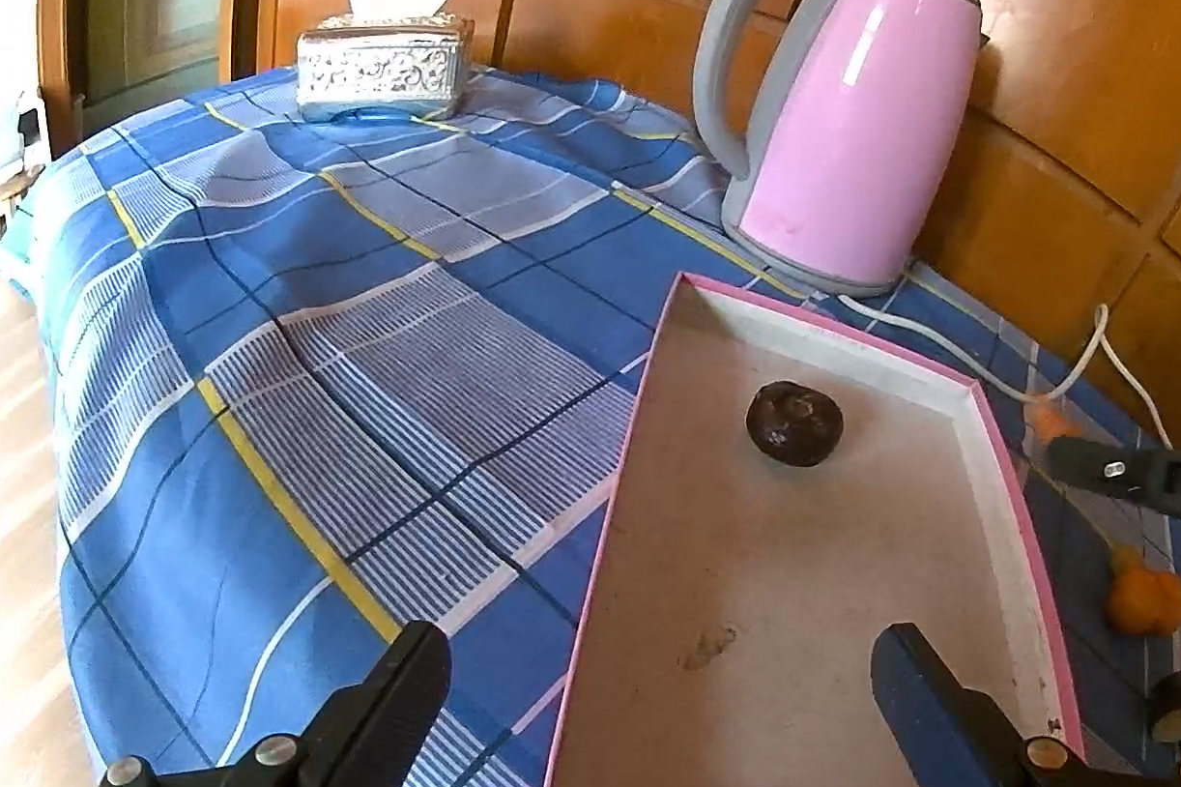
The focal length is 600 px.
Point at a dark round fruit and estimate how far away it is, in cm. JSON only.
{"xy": [795, 422], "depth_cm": 24.9}
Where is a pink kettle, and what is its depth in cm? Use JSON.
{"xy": [838, 164], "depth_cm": 33.1}
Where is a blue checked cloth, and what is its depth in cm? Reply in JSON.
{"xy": [344, 361], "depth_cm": 23.9}
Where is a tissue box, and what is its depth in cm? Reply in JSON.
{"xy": [355, 64], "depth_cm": 41.2}
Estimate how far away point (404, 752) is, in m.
0.082
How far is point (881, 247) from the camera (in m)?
0.372
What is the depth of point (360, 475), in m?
0.202
